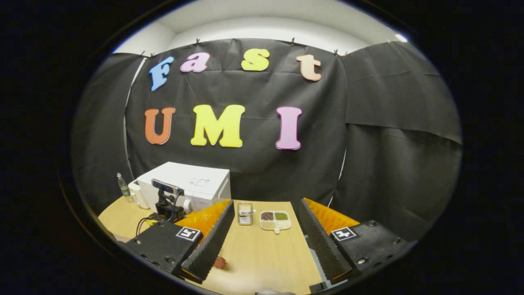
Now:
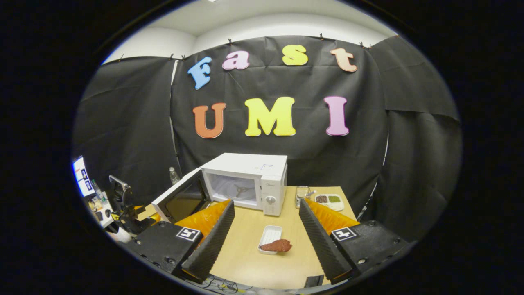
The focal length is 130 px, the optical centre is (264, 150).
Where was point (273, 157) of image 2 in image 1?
[213, 171]
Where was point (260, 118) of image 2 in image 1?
[207, 127]
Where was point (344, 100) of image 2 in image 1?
[299, 111]
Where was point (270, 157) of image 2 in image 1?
[210, 171]
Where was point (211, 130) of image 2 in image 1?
[158, 135]
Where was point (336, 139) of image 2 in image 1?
[287, 152]
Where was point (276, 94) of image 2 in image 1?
[227, 102]
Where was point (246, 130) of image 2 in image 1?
[191, 139]
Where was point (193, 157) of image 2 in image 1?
[142, 163]
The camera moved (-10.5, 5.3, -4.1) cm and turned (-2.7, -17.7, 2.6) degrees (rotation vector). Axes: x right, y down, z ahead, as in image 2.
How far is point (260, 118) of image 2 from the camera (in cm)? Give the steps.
In image 1: (207, 127)
Lens distortion: too large to triangulate
Estimated depth ≈ 90.7 cm
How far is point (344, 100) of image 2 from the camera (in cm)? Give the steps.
In image 1: (299, 111)
Lens distortion: too large to triangulate
Estimated depth ≈ 71.4 cm
